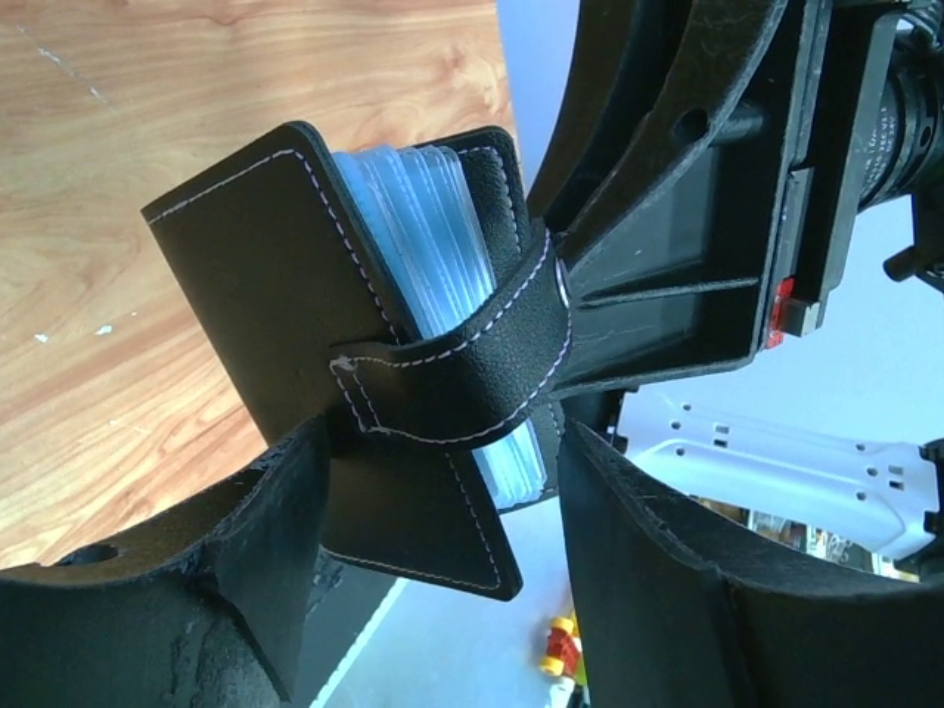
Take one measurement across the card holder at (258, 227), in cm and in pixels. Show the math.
Actual span ~ 8.2 cm
Opposite edges: (263, 433), (562, 272)
Span in the image = sqrt((562 - 263)**2 + (433 - 272)**2) = 340 px
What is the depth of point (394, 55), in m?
0.452
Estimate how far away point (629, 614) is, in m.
0.092
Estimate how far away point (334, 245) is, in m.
0.119
